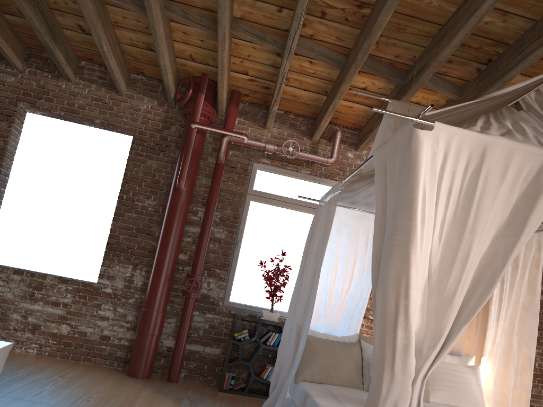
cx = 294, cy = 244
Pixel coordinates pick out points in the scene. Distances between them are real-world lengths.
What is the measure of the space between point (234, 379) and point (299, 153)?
263 centimetres

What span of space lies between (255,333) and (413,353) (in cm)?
334

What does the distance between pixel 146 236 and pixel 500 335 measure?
153 inches

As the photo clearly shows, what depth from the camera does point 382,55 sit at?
426cm

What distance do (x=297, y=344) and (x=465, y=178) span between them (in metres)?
2.18

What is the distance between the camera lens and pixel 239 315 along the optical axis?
526cm

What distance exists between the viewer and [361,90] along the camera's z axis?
4.94 metres

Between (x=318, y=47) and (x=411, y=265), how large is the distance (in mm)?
2895

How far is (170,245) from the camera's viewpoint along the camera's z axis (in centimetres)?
513

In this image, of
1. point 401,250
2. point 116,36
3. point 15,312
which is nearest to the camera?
point 401,250

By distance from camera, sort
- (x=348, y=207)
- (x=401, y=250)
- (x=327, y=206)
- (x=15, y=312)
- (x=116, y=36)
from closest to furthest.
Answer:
(x=401, y=250), (x=327, y=206), (x=348, y=207), (x=116, y=36), (x=15, y=312)

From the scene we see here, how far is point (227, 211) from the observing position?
18.3 ft

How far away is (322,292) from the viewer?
436 centimetres

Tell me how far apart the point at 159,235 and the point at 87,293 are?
1.05 meters

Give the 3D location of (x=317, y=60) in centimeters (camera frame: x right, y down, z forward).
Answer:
(21, -178, 453)

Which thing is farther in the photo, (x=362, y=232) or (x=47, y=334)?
(x=47, y=334)

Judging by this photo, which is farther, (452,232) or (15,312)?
(15,312)

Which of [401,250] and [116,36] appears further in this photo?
[116,36]

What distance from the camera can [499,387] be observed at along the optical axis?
404cm

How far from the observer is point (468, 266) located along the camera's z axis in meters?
2.18

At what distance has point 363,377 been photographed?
4.04 meters

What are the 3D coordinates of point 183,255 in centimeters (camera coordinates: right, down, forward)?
(-130, 14, 544)

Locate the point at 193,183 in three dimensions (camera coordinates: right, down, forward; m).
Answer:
(-1.15, -0.68, 5.30)
